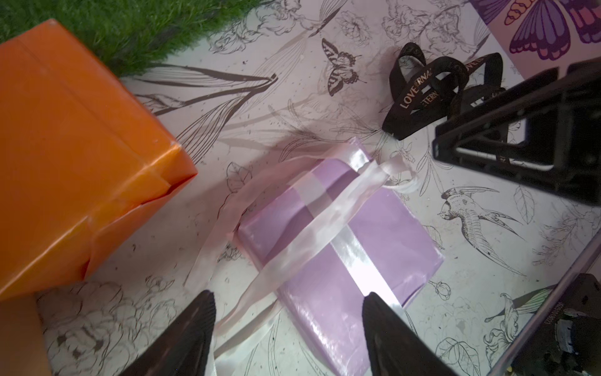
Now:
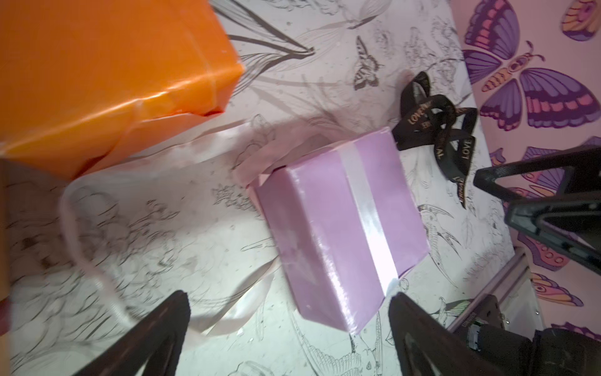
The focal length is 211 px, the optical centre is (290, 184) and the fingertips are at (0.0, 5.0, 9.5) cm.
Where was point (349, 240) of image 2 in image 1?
[326, 279]
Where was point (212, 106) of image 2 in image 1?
[166, 187]
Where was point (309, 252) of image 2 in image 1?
[286, 303]
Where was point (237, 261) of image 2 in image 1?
[237, 312]
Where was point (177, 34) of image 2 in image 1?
[110, 145]
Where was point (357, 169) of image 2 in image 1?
[321, 200]
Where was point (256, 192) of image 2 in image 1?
[239, 242]
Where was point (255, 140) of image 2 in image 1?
[233, 188]
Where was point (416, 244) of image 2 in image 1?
[420, 258]
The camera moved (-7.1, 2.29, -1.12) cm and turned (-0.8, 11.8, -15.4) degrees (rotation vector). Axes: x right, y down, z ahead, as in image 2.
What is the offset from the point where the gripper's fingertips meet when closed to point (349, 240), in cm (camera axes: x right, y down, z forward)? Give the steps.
In image 1: (326, 279)
Lens distortion: small
With the camera's turn undone = (326, 279) rotated by (0.8, -11.8, 15.4) degrees = (257, 276)
Disparity in x = 257 − 349 = -92 px
Pixels from centre = 257 − 290 = -33 px
Depth = (focal length × move right − pixels from centre × move ahead) ÷ disparity = (211 × (-7.1) − (-33) × (-1.12)) ÷ (-92) = (-1498.1 − 36.96) ÷ (-92) = -1535.06 ÷ (-92) = 16.7 cm
Right of the camera ≈ 4.7 cm
Down from the camera ≈ 4.1 cm
Offset = (right, down, depth) − fingertips = (4.7, 4.1, 16.7) − (0.0, 5.0, 9.5) = (4.7, -0.9, 7.2) cm
Between the fingers? no
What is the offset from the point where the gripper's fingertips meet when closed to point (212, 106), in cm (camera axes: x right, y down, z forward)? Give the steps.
In image 1: (166, 187)
Lens distortion: small
With the camera's turn undone = (166, 187) rotated by (0.8, -11.8, 15.4) degrees = (104, 139)
Disparity in x = 104 − 212 = -108 px
Pixels from centre = 104 − 290 = -186 px
Depth = (focal length × move right − pixels from centre × move ahead) ÷ disparity = (211 × (-7.1) − (-186) × (-1.12)) ÷ (-108) = (-1498.1 − 208.32) ÷ (-108) = -1706.42 ÷ (-108) = 15.8 cm
Right of the camera ≈ -5.9 cm
Down from the camera ≈ -5.4 cm
Offset = (right, down, depth) − fingertips = (-5.9, -5.4, 15.8) − (0.0, 5.0, 9.5) = (-5.9, -10.4, 6.3) cm
Between the fingers? no
